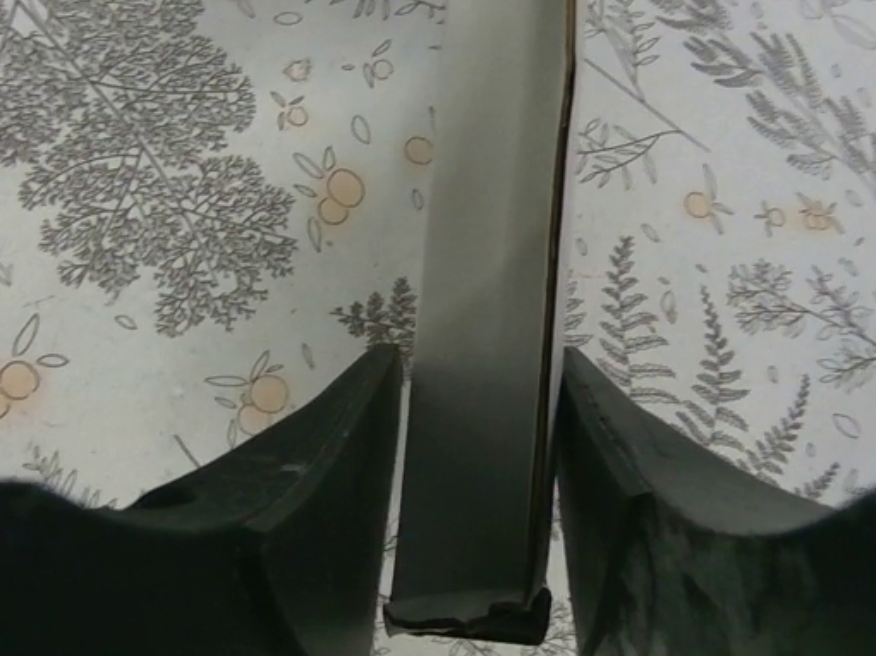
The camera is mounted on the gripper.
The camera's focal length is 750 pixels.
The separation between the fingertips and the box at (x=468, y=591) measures 44 mm.
